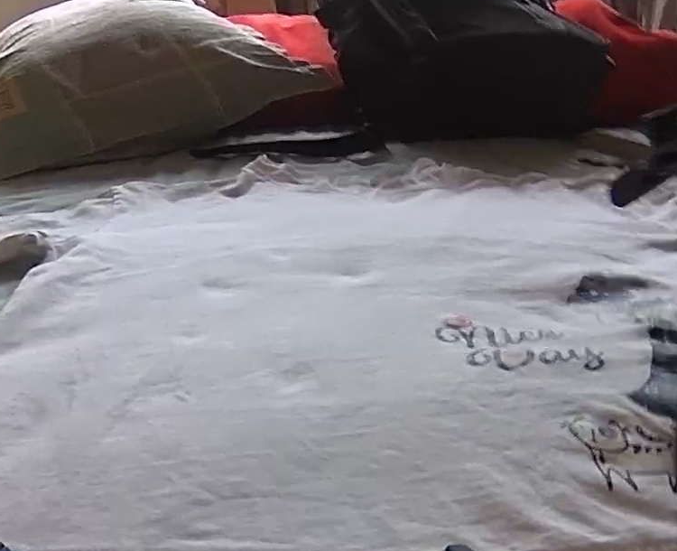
Prompt: farther from camera: the surface at (299,393) or the surface at (586,91)?
Response: The surface at (586,91).

Prompt: farther from camera: the surface at (628,35) or the surface at (522,133)?
Response: The surface at (628,35).

Prompt: farther from camera: the surface at (643,55) or the surface at (496,354)?
Response: The surface at (643,55).

Prompt: Estimate depth: the surface at (572,414). Use cm. A rough figure will do. Say it as you would aloud.
Response: Twenty-five centimetres.

Prompt: need distance the surface at (628,35) to the surface at (643,55)
Use cm. A rough figure will do. Say it as you would aloud.
Response: Four centimetres.

Prompt: Judging from the image, how far is the surface at (299,393) from the surface at (496,354) in cm? A rough figure will do. Say it as you would aloud.
Response: Nine centimetres.

